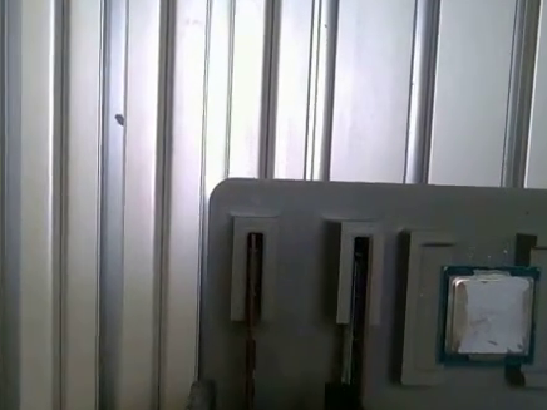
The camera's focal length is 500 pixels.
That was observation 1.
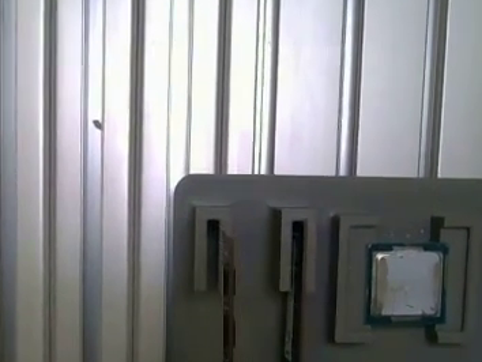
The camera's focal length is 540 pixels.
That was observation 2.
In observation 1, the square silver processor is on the right.
